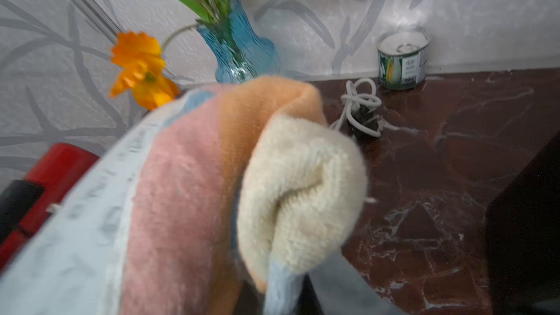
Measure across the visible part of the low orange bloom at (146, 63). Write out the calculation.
Physical size ≈ 6.2 cm
Edges: (143, 107), (148, 36)
Size in the image = √((148 − 143)² + (107 − 36)²) = 71 px
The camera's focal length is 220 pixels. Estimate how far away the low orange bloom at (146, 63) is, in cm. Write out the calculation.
Distance = focal length × physical size / size in the image = 220 × 6.2 / 71 = 19.2 cm
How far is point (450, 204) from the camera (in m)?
0.255
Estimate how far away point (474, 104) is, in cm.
31.0
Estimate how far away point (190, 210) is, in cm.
7.1
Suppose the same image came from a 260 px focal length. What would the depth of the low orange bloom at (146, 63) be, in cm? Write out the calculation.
Distance = focal length × physical size / size in the image = 260 × 6.2 / 71 = 22.7 cm
